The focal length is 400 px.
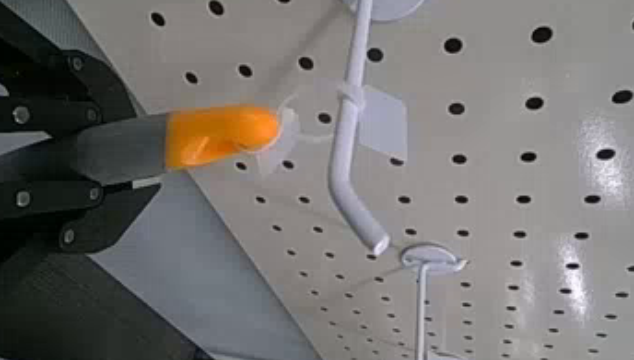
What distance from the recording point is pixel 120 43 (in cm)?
17.9

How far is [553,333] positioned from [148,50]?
0.316 m

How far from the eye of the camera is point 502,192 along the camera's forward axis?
0.192 metres

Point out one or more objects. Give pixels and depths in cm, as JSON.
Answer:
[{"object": "white hook", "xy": [345, 141], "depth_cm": 8.1}]

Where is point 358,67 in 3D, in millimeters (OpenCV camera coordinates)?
(10, -27, 95)

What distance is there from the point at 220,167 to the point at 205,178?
0.018 meters

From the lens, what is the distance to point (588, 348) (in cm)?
29.0

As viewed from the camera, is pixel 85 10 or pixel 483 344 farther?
pixel 483 344

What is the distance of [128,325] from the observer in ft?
1.732

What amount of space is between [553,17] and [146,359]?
0.614 meters

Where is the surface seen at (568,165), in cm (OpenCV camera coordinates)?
(10.9, -0.6, 17.0)

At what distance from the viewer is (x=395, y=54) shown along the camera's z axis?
15.1 centimetres

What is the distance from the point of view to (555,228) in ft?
0.661

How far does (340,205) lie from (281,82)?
0.374 ft

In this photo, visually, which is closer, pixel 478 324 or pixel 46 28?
pixel 46 28

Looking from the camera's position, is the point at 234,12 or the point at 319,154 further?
the point at 319,154

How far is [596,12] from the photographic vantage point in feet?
0.404

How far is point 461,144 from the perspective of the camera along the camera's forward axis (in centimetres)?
17.6
